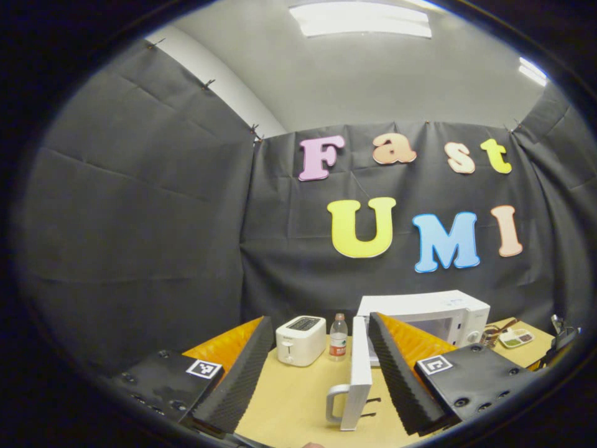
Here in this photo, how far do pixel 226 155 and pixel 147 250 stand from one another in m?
0.750

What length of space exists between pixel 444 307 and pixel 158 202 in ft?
3.644

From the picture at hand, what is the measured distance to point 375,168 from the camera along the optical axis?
1025 millimetres

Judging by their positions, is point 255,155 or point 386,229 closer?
point 386,229

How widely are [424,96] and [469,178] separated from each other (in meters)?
1.664

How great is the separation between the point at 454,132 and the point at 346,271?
4.242ft

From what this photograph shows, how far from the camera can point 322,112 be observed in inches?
90.75

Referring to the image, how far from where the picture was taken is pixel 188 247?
2.522 feet

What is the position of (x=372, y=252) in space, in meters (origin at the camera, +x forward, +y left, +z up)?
(0.877, -0.343, -0.154)

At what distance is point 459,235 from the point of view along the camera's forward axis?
746 millimetres

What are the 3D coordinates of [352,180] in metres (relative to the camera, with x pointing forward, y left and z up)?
(1.044, -0.293, 0.272)

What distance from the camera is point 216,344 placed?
0.298ft

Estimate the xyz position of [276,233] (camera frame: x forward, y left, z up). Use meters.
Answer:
(1.049, 0.118, -0.054)

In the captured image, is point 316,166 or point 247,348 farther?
point 316,166

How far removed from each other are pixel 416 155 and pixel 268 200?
92.4cm

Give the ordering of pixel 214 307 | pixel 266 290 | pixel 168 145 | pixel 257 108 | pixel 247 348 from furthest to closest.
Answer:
pixel 257 108 > pixel 266 290 > pixel 214 307 > pixel 168 145 > pixel 247 348

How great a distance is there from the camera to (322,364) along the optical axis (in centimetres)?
55.4

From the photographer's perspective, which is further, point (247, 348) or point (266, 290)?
point (266, 290)

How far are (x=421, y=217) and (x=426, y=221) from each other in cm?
3.6

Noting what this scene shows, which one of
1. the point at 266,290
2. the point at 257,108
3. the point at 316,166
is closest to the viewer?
the point at 266,290

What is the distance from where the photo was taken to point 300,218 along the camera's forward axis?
105.9 centimetres

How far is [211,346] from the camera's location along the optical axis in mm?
87

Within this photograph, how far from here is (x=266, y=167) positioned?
4.130 feet
